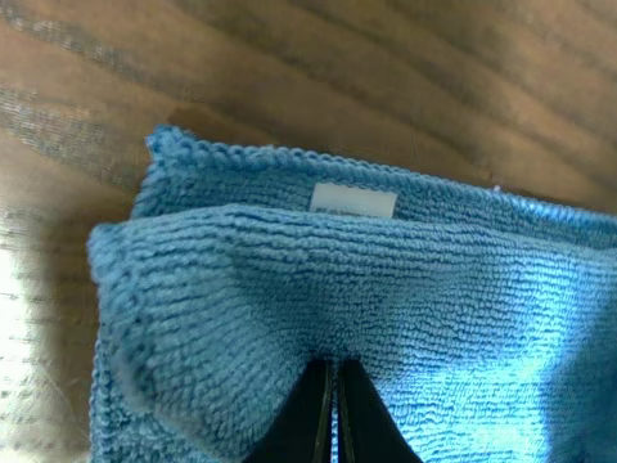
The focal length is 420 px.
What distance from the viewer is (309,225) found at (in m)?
0.080

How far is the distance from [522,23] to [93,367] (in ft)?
0.404

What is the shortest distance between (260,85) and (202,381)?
5.6 centimetres

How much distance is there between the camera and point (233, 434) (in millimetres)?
80

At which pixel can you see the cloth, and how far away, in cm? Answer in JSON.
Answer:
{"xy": [432, 296], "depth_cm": 9.1}

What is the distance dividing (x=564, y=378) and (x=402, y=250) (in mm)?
68

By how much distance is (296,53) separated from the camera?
0.272ft

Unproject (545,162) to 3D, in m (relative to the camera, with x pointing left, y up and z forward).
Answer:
(-0.066, 0.019, 0.111)

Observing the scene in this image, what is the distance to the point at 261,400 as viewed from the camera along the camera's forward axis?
0.082 meters

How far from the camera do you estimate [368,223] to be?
0.085m

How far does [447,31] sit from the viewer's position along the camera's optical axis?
93 mm

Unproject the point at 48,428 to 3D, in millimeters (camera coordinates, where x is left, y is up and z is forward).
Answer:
(50, -38, 83)

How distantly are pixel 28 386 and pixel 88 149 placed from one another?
4.5cm

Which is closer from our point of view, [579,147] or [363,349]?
[363,349]

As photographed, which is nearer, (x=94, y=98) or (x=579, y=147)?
(x=94, y=98)

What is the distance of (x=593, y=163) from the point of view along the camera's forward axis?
0.118 meters

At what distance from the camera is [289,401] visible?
0.072 metres

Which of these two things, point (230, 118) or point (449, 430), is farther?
point (449, 430)
